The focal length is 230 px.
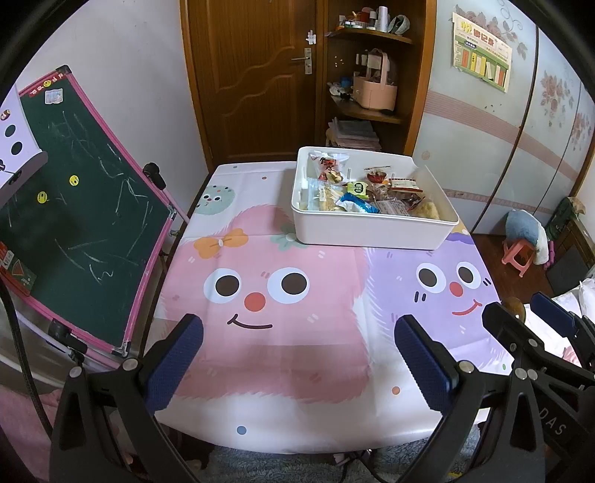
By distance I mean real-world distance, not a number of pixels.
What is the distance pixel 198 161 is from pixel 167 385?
1744 millimetres

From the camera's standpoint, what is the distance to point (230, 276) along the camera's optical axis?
38.3 cm

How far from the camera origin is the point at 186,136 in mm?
1255

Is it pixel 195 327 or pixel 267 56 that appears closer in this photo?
pixel 195 327

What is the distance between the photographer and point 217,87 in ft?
3.911

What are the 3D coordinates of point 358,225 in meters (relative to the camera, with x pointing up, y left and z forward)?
(0.044, -0.104, 0.369)

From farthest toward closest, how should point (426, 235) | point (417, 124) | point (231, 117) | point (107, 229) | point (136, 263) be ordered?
point (231, 117), point (417, 124), point (136, 263), point (107, 229), point (426, 235)

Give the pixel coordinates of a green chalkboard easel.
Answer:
(74, 208)

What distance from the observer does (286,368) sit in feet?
0.933

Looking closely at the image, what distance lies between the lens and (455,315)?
0.318m

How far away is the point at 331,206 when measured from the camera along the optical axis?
16.15 inches

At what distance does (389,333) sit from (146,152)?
3.973 ft

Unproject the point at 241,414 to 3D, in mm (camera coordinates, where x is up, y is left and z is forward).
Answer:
(-215, 72, 240)

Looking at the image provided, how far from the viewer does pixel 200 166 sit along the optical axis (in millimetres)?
1540

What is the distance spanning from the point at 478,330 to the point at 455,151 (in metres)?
1.029

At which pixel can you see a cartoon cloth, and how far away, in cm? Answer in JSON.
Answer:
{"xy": [283, 357], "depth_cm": 29.6}

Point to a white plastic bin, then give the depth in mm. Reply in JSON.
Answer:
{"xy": [372, 230], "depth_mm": 378}

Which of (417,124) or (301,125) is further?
(301,125)

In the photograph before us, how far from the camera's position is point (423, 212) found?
42.5cm

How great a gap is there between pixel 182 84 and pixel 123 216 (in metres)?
1.149
